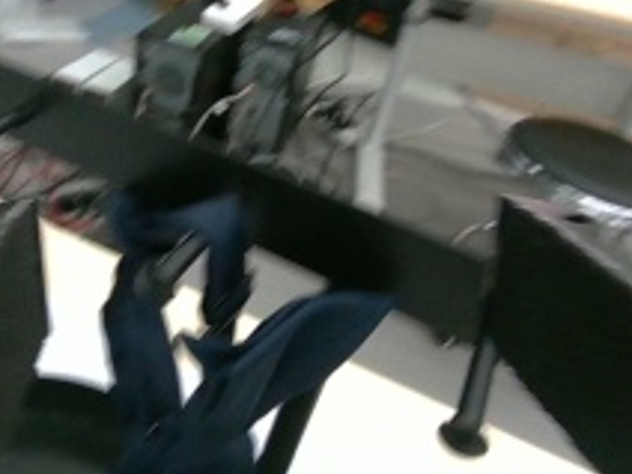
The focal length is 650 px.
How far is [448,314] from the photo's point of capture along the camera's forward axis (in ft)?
0.516

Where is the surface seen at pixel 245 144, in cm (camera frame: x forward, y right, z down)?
(168.4, -18.6, -24.1)

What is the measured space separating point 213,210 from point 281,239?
22 millimetres

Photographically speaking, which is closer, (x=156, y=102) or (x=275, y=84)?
(x=156, y=102)

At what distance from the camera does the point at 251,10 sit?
1.598m

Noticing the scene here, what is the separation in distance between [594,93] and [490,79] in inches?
9.96

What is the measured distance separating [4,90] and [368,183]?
1539 millimetres

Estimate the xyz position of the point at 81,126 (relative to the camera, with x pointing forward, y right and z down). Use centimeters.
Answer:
(16.4, -6.2, -2.9)

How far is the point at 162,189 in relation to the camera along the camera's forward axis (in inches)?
6.53

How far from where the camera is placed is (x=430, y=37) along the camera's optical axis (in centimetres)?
164.6

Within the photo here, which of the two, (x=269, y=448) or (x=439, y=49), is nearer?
(x=269, y=448)

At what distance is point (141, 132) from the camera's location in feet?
0.524

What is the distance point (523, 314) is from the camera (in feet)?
0.336

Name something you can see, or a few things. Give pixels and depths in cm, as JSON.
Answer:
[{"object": "black bar", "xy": [165, 156], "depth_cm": 16.0}]

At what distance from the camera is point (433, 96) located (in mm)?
2394

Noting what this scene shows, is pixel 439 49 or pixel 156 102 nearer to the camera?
pixel 156 102

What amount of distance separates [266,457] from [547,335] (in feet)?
0.565

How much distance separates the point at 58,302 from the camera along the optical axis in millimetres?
361
